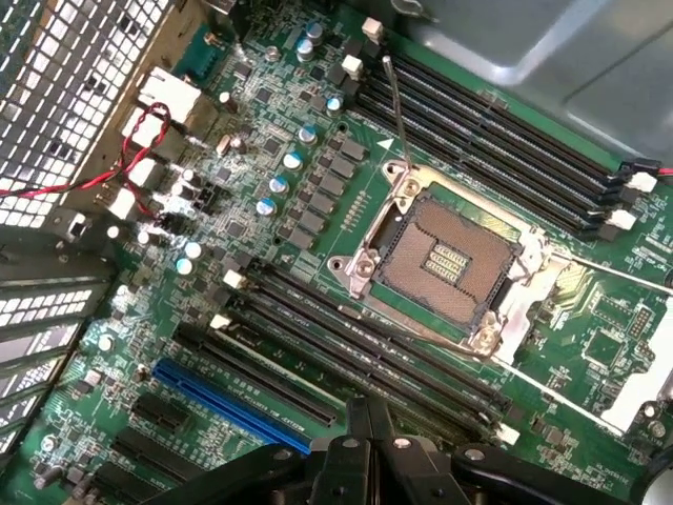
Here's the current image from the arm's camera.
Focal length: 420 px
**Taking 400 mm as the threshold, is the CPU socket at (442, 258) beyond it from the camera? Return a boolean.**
false

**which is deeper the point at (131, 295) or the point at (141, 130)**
the point at (131, 295)

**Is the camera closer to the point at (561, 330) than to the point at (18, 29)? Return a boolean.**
false

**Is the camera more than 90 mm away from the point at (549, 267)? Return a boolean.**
true

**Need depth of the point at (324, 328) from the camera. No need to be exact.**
205 mm

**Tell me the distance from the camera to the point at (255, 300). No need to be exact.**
208 mm

